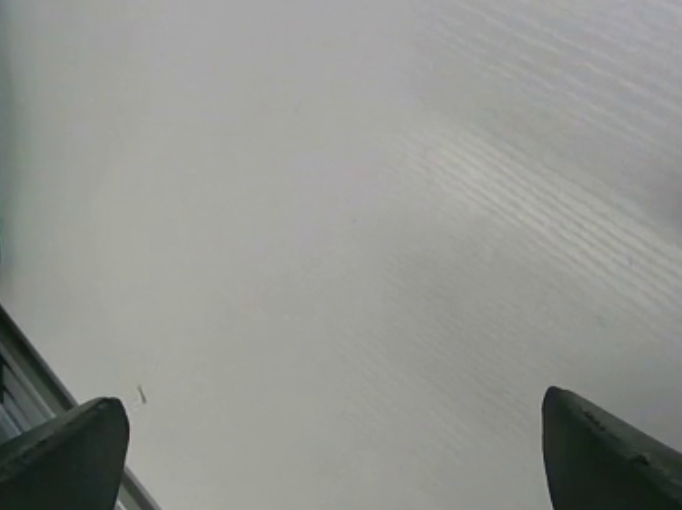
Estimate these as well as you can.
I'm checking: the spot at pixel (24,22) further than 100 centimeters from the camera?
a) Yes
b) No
b
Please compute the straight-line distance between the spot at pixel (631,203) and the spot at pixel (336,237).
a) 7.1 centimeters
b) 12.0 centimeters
b
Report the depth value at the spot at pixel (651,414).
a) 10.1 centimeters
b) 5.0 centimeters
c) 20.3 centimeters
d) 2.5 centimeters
c
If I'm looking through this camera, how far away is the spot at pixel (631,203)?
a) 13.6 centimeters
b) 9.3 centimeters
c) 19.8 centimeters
c
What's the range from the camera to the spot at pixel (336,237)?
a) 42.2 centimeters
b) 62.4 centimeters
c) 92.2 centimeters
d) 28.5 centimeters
d
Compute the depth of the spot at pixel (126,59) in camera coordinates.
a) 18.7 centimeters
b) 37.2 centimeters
b
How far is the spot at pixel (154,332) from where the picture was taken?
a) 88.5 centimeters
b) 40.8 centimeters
b
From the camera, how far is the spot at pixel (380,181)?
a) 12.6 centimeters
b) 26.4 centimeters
b
